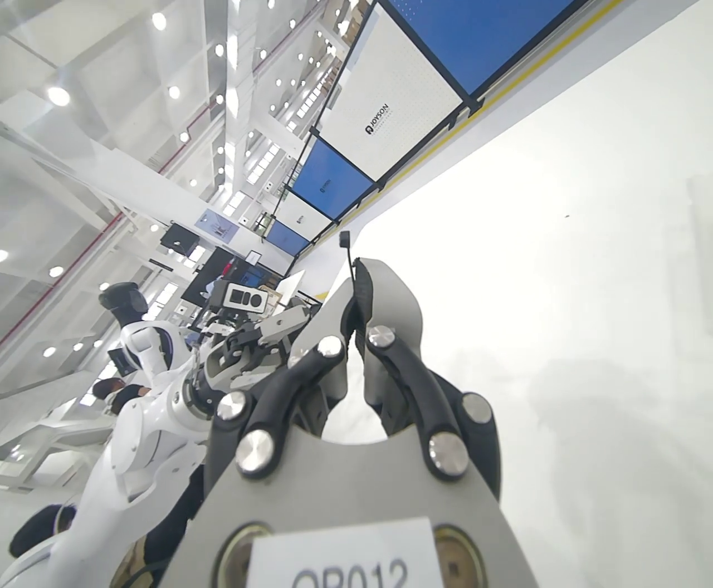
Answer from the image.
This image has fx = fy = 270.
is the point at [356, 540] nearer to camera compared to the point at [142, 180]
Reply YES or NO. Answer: YES
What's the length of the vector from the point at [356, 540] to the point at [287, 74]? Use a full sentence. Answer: The point at [356, 540] and the point at [287, 74] sit about 7.31 m from each other.
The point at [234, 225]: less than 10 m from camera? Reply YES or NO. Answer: YES
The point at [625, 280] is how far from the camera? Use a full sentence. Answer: The distance between the lens and the point at [625, 280] is 0.17 m.
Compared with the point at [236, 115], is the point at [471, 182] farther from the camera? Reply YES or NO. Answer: NO
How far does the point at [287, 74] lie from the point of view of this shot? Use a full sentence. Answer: Looking through the camera, the point at [287, 74] is about 5.50 m away.
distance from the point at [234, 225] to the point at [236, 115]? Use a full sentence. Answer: The segment joining the point at [234, 225] and the point at [236, 115] has a length of 2.68 m.
